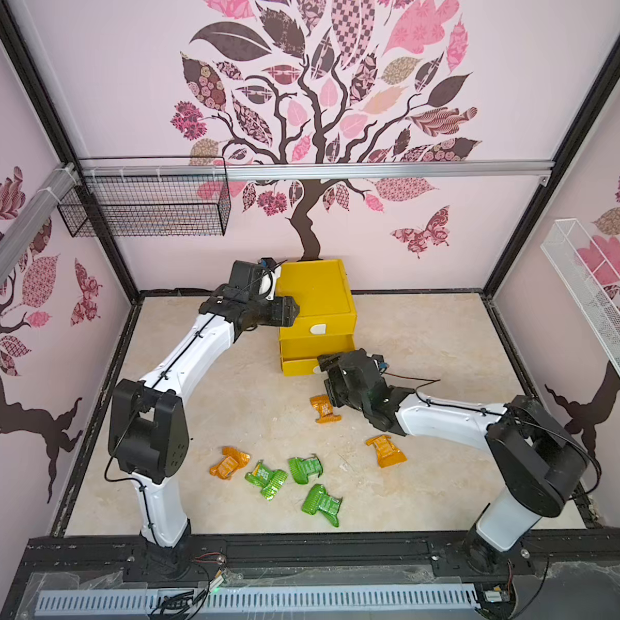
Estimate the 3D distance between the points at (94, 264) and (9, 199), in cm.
33.8
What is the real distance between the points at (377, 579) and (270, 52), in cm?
109.2
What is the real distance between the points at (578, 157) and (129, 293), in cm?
129.7
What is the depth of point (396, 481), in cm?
85.4
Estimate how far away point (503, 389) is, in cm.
100.9
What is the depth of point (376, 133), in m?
0.905
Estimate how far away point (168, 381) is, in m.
0.515
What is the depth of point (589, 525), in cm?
80.5
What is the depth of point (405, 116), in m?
0.873
